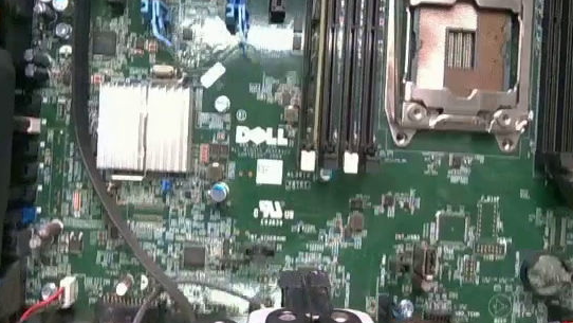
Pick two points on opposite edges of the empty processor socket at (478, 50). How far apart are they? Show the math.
True size ≈ 7.5 cm
Endpoints: (388, 45), (530, 54)
Apparent size = √((530 − 388)² + (54 − 45)²) = 142 px
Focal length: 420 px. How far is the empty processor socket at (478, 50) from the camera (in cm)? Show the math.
Depth = focal length × true size ÷ apparent size = 420 × 7.5 ÷ 142 = 22.2 cm
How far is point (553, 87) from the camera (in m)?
0.215
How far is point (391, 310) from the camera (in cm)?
21.3
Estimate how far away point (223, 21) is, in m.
0.212
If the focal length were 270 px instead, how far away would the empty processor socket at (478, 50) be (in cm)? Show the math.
Depth = focal length × true size ÷ apparent size = 270 × 7.5 ÷ 142 = 14.3 cm
